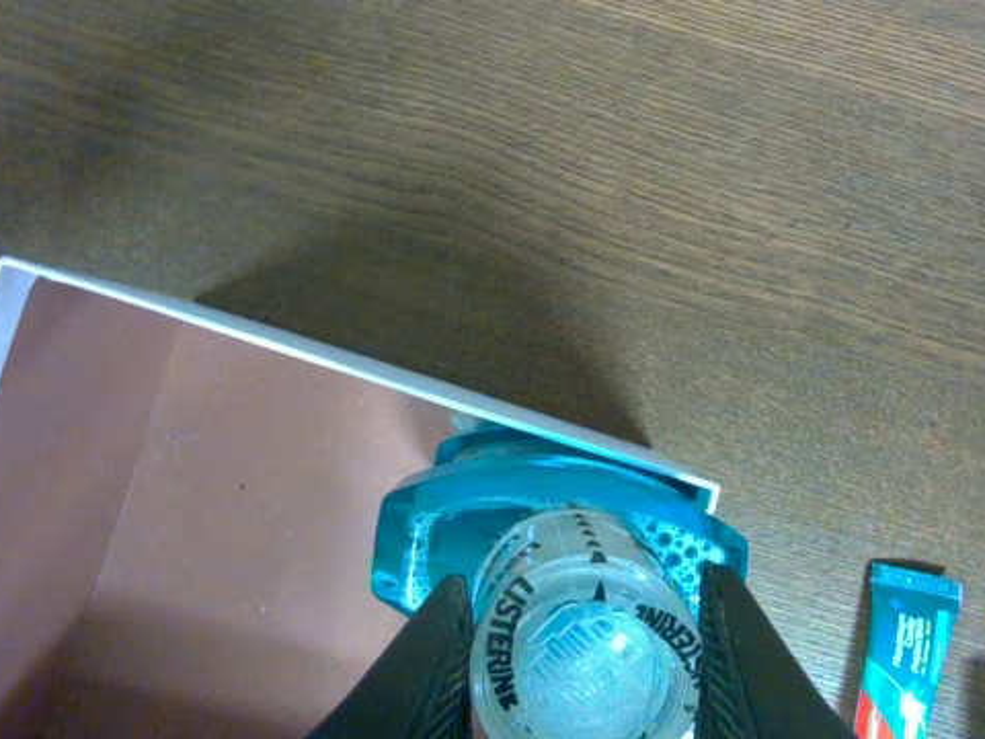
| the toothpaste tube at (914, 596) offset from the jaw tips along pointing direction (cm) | 13 |
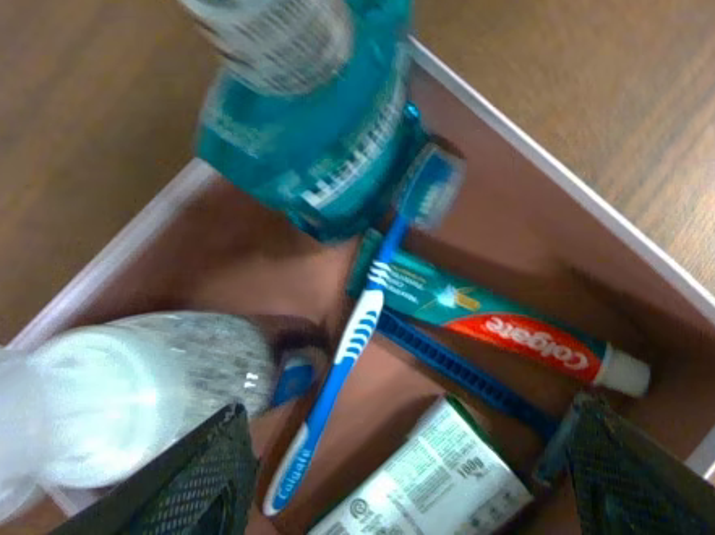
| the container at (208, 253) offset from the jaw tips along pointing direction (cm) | 17 |
